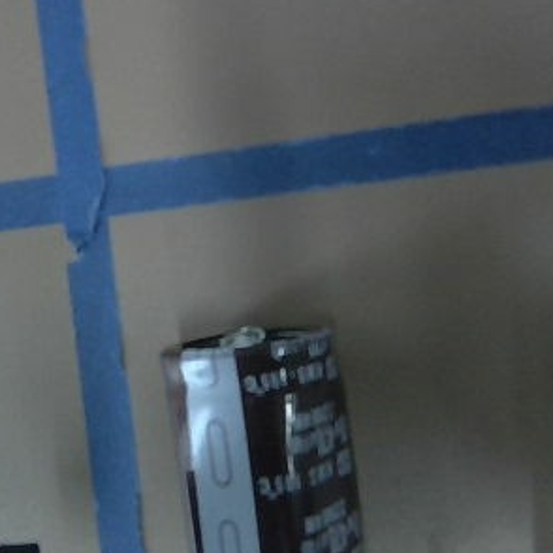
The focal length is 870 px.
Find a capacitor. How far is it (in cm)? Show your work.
Pixel: (260, 416)
Edge pixels: (186, 506), (356, 485)
Span in the image = √((356 - 186)² + (506 - 485)²) = 171 px
True span ≈ 2.9 cm
Depth = focal length × true span / span in the image = 870 × 2.9 / 171 = 14.8 cm
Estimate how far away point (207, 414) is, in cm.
14.0
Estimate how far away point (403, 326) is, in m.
0.162
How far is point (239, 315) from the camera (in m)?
0.169
